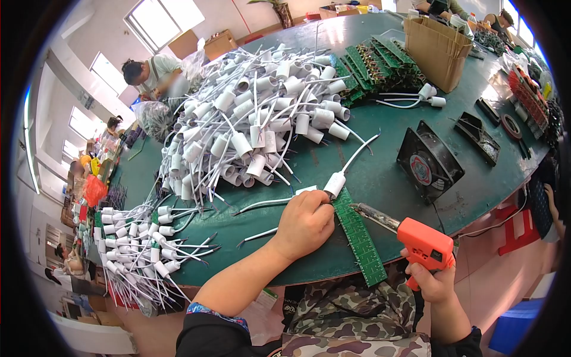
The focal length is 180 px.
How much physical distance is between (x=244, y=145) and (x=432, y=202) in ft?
1.24

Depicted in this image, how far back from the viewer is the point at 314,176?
38.7cm

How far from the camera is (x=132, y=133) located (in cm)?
84.9

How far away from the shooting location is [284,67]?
354 mm

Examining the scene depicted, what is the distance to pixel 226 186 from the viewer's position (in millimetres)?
450

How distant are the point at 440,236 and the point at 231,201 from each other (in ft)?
1.41

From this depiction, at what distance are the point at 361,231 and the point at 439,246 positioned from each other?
16.1 cm

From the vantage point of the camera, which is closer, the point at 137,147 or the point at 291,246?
the point at 291,246

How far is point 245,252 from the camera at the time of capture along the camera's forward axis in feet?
1.21

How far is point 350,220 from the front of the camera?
317 mm

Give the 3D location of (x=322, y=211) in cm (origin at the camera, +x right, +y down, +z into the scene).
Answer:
(4.7, 5.1, 28.4)

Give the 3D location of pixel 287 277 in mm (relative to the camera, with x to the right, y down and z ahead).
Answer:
(-12, 191, 321)

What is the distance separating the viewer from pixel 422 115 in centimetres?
37.3

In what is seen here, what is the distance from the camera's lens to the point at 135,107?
569 mm

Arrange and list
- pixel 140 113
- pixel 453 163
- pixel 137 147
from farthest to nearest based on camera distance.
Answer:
pixel 137 147 → pixel 140 113 → pixel 453 163

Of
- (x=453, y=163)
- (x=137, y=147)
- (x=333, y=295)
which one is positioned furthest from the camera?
(x=137, y=147)

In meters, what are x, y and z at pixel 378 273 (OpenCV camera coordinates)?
(0.149, 0.164, 0.264)

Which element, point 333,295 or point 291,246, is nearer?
point 291,246

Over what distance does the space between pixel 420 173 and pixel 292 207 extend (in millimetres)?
240

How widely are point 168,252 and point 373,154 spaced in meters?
0.58

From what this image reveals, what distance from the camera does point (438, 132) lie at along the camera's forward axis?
1.115ft

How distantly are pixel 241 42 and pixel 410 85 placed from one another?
3729 millimetres

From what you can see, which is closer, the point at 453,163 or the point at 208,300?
the point at 453,163
